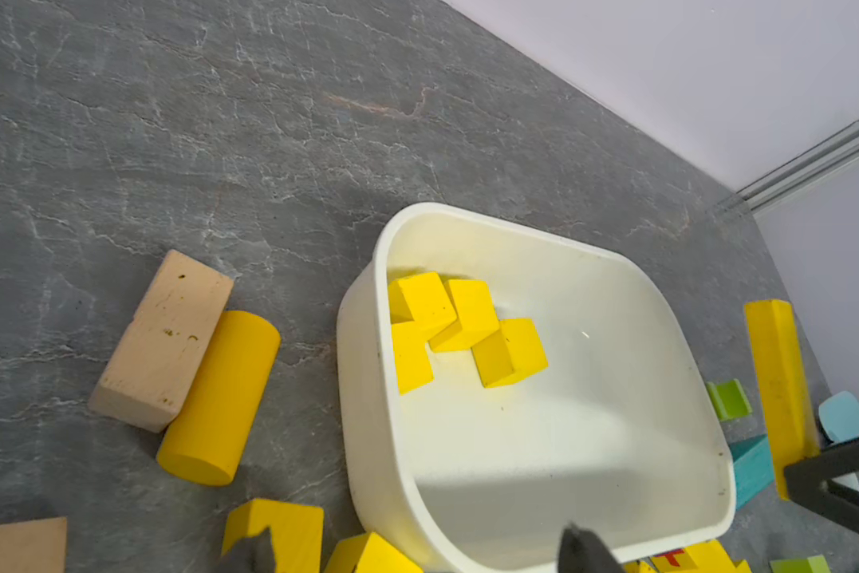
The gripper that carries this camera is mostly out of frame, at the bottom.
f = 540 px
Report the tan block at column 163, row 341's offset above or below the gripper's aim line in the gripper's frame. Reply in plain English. Shift 3.1 cm down.
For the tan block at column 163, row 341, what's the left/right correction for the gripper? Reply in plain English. It's 9.2 cm left.
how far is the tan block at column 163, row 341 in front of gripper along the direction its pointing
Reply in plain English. Looks like 10.8 cm.
